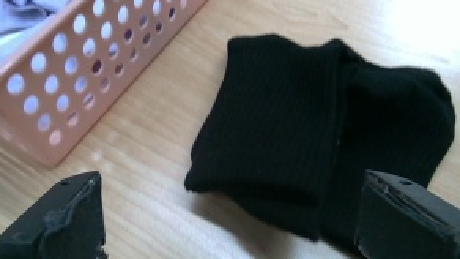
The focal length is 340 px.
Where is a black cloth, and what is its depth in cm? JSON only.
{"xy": [320, 117], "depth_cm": 17.3}
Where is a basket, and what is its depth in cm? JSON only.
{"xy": [43, 98], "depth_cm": 17.6}
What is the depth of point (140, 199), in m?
0.203
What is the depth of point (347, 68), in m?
0.188
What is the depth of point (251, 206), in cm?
16.6
